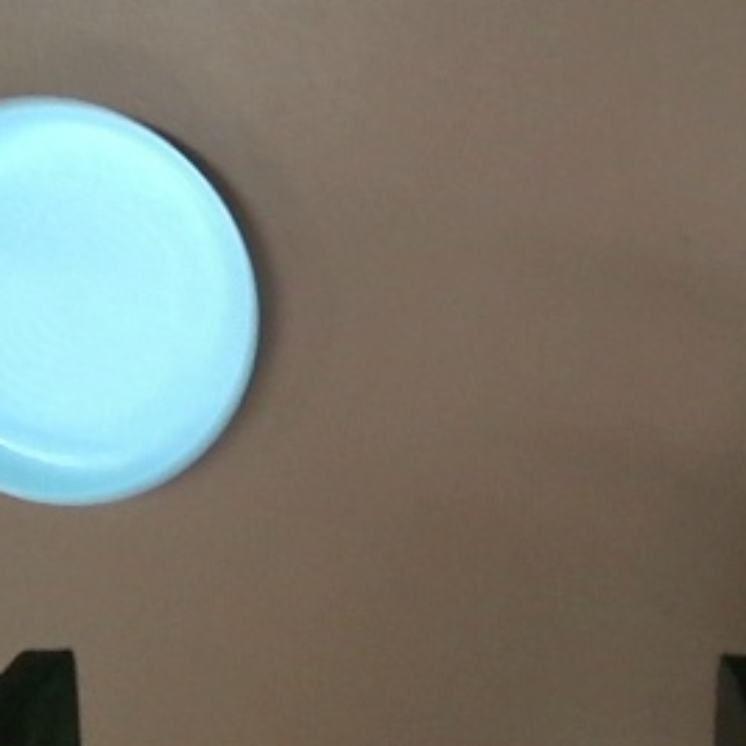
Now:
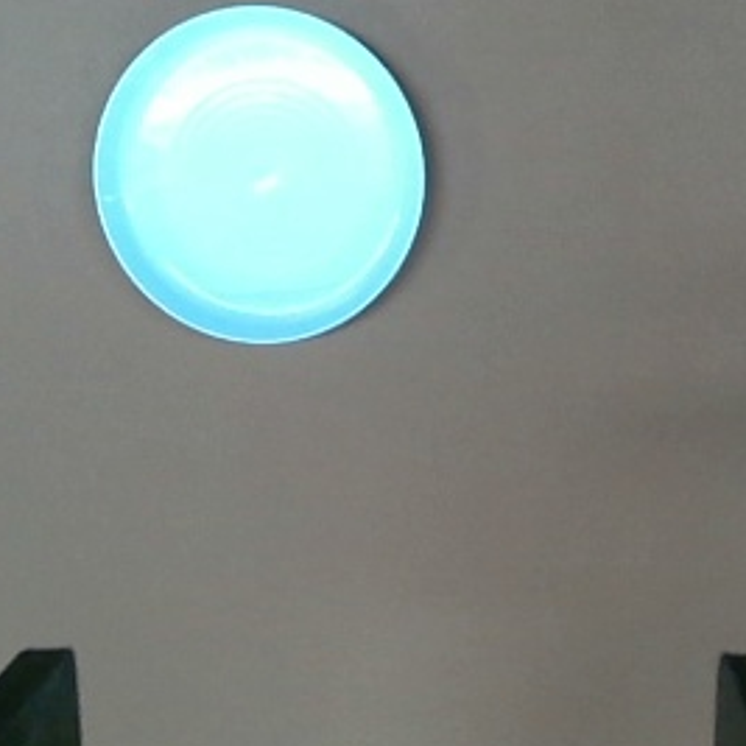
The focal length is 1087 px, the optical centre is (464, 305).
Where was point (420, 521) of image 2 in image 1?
[123, 727]
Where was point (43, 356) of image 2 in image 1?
out of view
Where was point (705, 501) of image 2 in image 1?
out of view
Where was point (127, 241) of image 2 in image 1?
out of view
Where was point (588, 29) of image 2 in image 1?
[489, 268]
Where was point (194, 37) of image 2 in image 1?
[36, 119]
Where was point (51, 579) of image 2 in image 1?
out of view
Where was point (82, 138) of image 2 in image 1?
out of view
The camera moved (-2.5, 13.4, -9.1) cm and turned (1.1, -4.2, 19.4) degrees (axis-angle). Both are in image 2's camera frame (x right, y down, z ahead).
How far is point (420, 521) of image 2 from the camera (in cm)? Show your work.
In image 1: (123, 727)
Lens distortion: small
Without the rotation = (123, 727) rotated by (-1.1, 4.2, -19.4) degrees = (365, 820)
Shift in y = 820 - 521 = 299 px
Pixels from centre = 820 - 305 = 515 px
Depth = (focal length · move down - pixels from centre · move ahead) / shift = (1087 · 13.4 - 515 · (-9.1)) / 299 = (14565.8 - (-4686.5)) / 299 = 19252.3 / 299 = 64.4 cm
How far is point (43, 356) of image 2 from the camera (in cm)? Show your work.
In image 1: out of view, so can't triangulate
Depth by eye ≈ 63.5 cm
